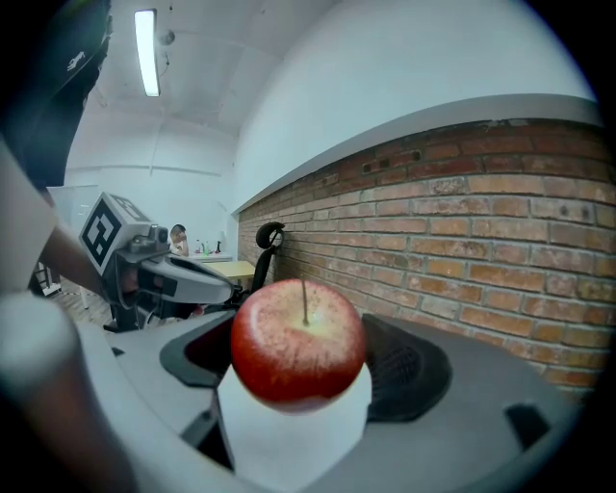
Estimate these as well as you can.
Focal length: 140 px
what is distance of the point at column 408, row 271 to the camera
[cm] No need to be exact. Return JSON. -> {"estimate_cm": 41}
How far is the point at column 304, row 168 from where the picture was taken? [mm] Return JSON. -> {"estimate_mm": 695}
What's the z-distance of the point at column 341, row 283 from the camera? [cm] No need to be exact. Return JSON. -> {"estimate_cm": 63}
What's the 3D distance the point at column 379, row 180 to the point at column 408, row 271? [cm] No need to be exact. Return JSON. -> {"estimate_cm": 34}
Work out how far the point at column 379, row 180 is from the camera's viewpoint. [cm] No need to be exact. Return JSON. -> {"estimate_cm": 49}
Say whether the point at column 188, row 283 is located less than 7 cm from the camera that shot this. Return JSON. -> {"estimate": false}
